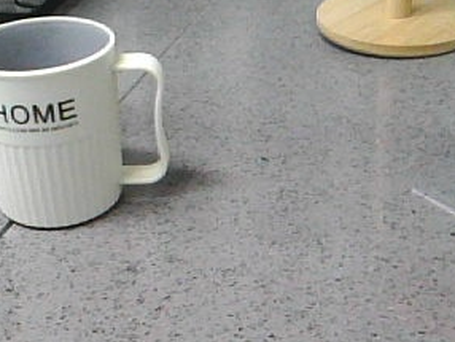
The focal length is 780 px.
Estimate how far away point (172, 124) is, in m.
0.533
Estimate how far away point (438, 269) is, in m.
0.377
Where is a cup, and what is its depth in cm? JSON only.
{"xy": [40, 75], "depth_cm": 37.2}
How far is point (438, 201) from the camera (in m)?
0.427
